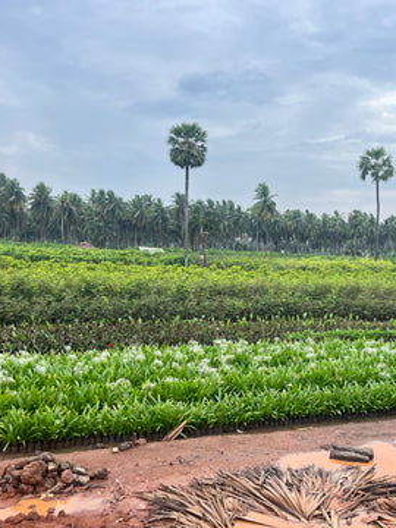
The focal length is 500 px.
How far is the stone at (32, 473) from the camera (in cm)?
363.0
